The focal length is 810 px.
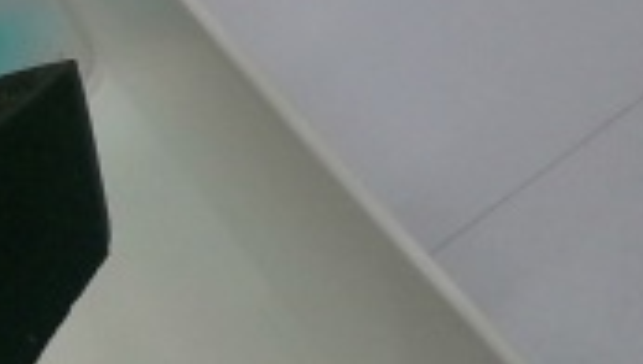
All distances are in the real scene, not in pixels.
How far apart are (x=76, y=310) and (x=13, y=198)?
167mm

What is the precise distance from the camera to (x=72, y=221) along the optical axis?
8.9 centimetres

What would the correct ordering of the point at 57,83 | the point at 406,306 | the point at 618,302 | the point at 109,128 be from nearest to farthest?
the point at 57,83 < the point at 406,306 < the point at 618,302 < the point at 109,128

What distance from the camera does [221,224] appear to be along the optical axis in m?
0.247

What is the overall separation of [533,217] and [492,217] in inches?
0.52

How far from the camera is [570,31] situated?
293mm

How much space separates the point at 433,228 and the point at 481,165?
2.9 cm

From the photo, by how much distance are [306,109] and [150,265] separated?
0.072 meters

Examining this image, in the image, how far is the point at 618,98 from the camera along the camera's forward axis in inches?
10.84

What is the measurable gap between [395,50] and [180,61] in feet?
0.352

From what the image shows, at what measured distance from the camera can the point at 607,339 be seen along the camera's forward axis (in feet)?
0.748

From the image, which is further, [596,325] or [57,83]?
[596,325]

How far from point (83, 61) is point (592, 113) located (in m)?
0.174

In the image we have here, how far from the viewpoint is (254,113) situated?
0.563 ft

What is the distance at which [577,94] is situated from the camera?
0.277 metres

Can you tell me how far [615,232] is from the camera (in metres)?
0.247

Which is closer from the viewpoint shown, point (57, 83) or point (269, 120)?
point (57, 83)

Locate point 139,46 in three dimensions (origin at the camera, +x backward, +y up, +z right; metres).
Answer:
(-0.232, 0.038, -0.049)

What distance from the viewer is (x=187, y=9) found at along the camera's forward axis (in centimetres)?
17.5

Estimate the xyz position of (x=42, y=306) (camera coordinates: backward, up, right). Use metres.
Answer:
(-0.084, -0.012, -0.027)

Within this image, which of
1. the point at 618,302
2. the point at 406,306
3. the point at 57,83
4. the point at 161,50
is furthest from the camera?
the point at 618,302

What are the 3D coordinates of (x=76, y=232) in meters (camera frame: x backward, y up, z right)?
(-0.090, -0.005, -0.025)

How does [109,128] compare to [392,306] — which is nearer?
[392,306]
